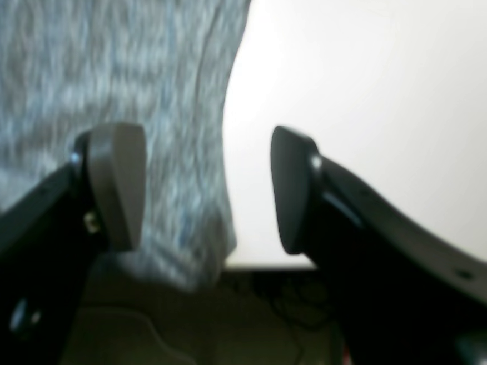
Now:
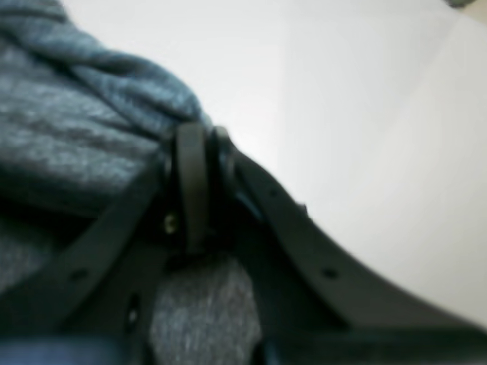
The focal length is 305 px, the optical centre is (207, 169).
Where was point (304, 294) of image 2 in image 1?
on the gripper
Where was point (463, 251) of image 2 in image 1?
out of view
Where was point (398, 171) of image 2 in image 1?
out of view
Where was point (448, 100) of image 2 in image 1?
out of view
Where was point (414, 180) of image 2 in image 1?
out of view
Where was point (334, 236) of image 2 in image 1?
out of view
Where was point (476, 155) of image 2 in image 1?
out of view
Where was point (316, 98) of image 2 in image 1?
out of view
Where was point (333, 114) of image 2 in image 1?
out of view
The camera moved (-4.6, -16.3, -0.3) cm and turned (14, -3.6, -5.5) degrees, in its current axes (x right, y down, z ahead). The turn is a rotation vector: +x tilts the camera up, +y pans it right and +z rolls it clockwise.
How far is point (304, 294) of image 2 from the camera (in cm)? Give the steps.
Same point in image 1: it moves with the camera, so can't triangulate
Depth by eye ~ 5.7 cm
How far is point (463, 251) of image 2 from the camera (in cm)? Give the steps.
Same point in image 1: out of view, so can't triangulate
Depth by eye ~ 23.4 cm
